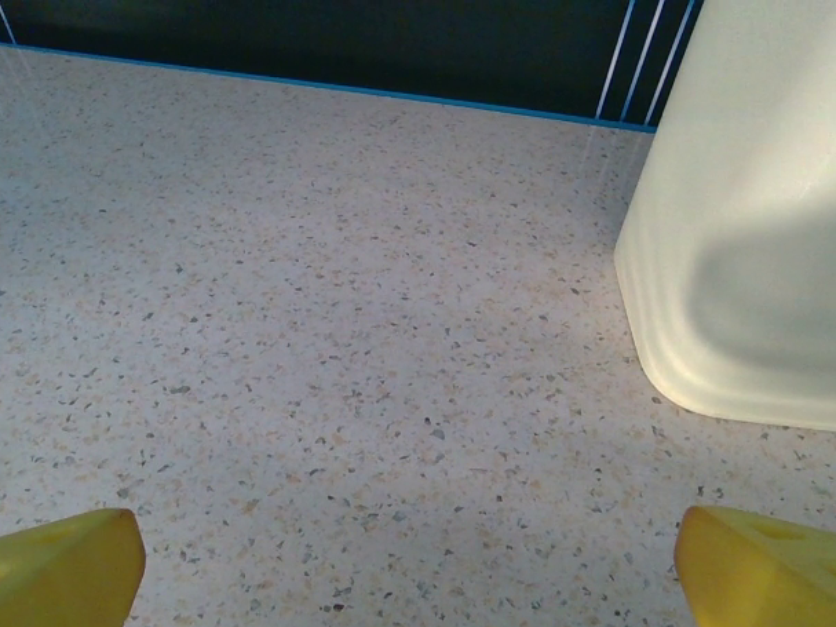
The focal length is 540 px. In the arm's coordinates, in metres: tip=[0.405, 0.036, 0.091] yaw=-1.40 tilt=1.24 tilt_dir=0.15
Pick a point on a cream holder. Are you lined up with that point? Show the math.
Cream holder: at (743, 234)
Going straight down, the gripper lands: below the picture
Error right in the picture: about 0.105 m
Error up in the picture: about 0.097 m
Picture right, in the arm's axes = (cos(yaw), sin(yaw)) = (cos(-1.40), sin(-1.40)) = (0.170, -0.985)
Picture up, in the arm's axes = (-sin(yaw), cos(yaw)) = (0.985, 0.170)
Move = error right * picture right + error up * picture up = 0.105 * (0.170, -0.985) + 0.097 * (0.985, 0.170) = (0.113, -0.087) m
New position = tip + move = (0.405, 0.036) + (0.113, -0.087) = (0.518, -0.051) m
Length of the move = sqrt(0.113^2 + (-0.087)^2) = 0.143 m
Lined up (within 0.02 m)? 0.143 >= 0.02, so no
